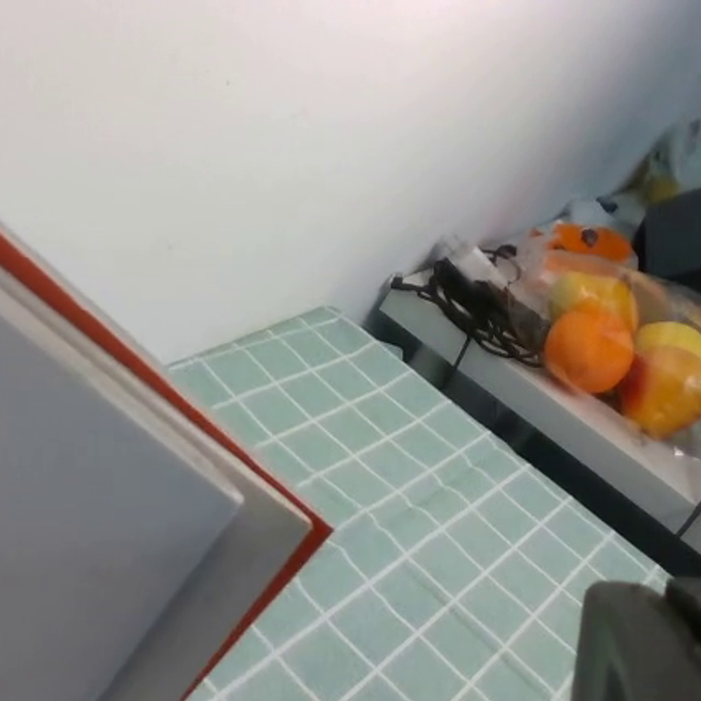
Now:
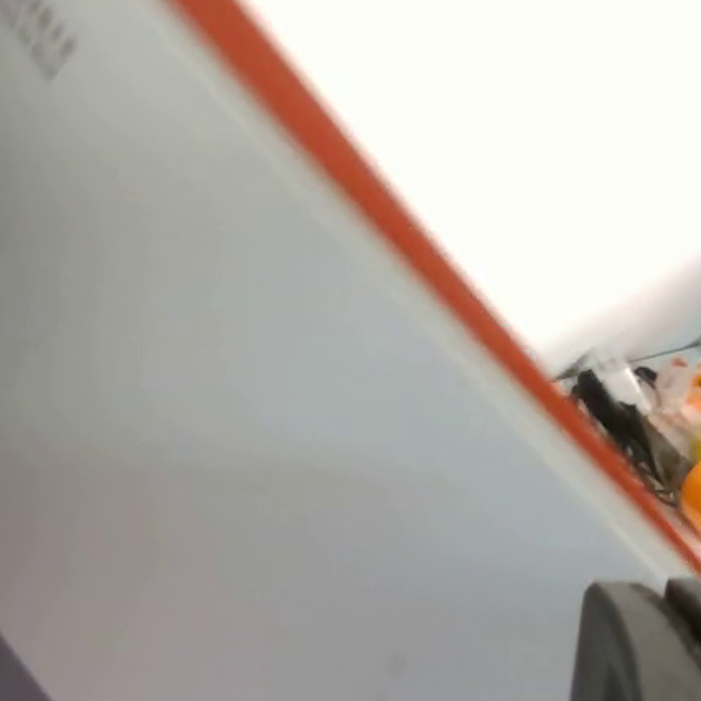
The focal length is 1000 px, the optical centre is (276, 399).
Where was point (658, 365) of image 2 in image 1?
[519, 240]
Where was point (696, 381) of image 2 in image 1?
[551, 247]
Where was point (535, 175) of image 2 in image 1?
[299, 72]
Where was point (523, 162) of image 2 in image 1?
[280, 61]
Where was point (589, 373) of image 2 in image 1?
[445, 261]
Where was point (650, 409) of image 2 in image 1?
[507, 282]
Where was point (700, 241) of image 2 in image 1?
[519, 110]
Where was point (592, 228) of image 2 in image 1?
[390, 116]
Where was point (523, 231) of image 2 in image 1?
[312, 130]
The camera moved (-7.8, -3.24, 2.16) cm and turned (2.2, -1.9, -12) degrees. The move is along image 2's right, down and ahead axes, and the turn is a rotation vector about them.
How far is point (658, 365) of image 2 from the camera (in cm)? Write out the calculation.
Match in image 1: (519, 240)
Lens distortion: small
With the camera's turn undone = (519, 240) rotated by (-2.2, 1.9, 12) degrees = (577, 335)
Shift in x = 577 − 658 = -81 px
Pixels from centre = 577 − 276 = 301 px
Depth = (focal length × move right − pixels from centre × move ahead) ÷ shift = (1000 × (-7.8) − 301 × 2.16) ÷ (-81) = (-7800 − 650.16) ÷ (-81) = -8450.16 ÷ (-81) = 104.3 cm
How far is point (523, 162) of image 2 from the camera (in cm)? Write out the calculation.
Match in image 1: (280, 61)
Lens distortion: small
With the camera's turn undone = (280, 61) rotated by (-2.2, 1.9, 12) degrees = (378, 114)
Shift in x = 378 − 523 = -145 px
Pixels from centre = 378 − 276 = 102 px
Depth = (focal length × move right − pixels from centre × move ahead) ÷ shift = (1000 × (-7.8) − 102 × 2.16) ÷ (-145) = (-7800 − 220.32) ÷ (-145) = -8020.32 ÷ (-145) = 55.3 cm
